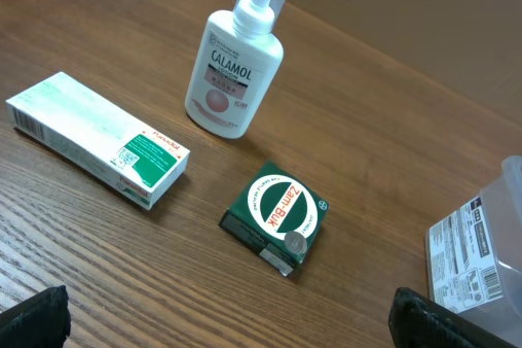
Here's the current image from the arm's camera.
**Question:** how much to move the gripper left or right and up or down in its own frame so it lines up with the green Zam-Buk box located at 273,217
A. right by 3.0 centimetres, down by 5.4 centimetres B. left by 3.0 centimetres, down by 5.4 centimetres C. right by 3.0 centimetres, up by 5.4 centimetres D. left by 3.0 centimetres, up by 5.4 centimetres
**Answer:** A.

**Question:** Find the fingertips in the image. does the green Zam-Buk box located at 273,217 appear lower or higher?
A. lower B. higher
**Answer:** B.

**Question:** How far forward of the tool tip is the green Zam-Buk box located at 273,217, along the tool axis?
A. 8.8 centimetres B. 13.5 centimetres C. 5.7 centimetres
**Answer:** B.

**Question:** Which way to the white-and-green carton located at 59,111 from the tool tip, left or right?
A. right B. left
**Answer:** B.

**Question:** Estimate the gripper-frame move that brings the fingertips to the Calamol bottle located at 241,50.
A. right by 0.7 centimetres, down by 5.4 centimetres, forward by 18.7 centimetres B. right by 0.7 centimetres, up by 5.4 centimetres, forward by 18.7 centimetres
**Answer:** B.

